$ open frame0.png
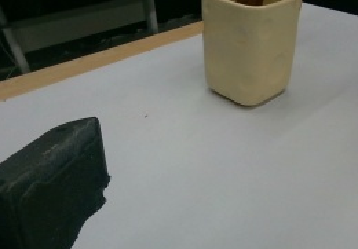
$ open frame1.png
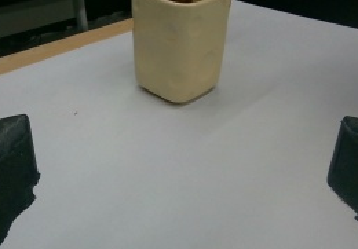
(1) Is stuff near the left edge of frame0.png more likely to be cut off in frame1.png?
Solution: yes
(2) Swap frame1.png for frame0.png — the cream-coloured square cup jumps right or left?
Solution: right
